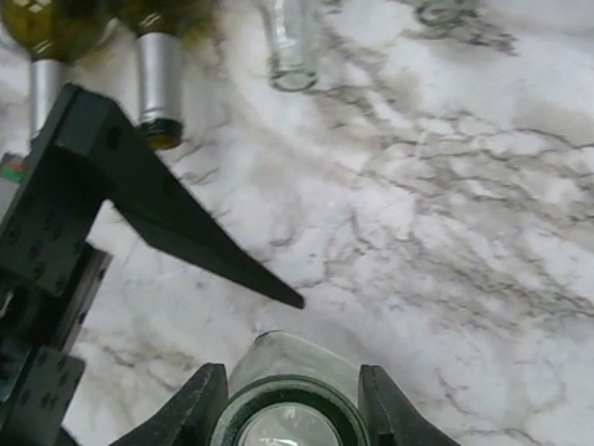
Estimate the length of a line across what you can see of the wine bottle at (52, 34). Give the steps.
True size ≈ 6.3 cm
Edge pixels: (12, 38), (104, 30)
Size in the image = √((104 − 12)² + (38 − 30)²) = 92 px
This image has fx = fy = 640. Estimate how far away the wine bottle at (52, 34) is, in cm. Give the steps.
Distance from the camera = focal length × true size ÷ size in the image = 640 × 6.3 ÷ 92 = 43.8 cm
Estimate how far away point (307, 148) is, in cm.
41.8
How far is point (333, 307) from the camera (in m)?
0.396
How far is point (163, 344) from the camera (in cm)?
44.0
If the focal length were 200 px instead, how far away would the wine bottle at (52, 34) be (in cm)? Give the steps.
Distance from the camera = focal length × true size ÷ size in the image = 200 × 6.3 ÷ 92 = 13.7 cm
